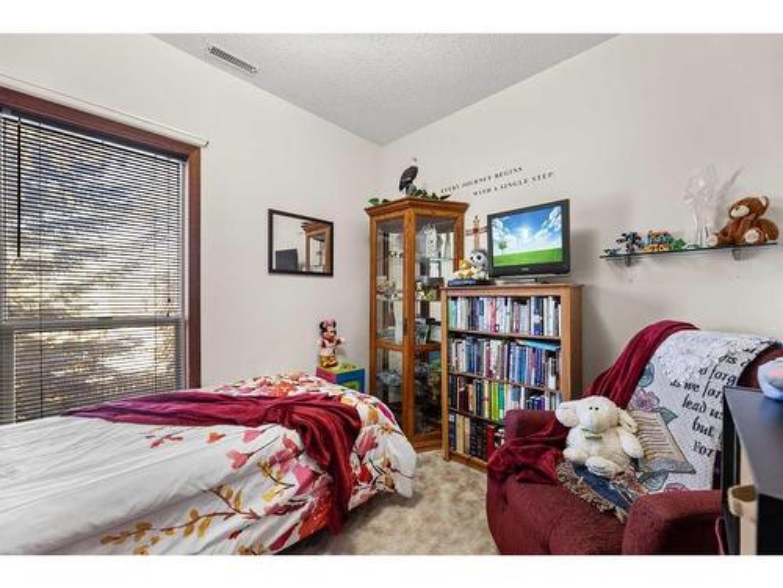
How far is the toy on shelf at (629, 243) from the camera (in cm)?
181.4
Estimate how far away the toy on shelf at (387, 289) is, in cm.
288.1
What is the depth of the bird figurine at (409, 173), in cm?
275.7
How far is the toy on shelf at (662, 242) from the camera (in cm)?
170.4
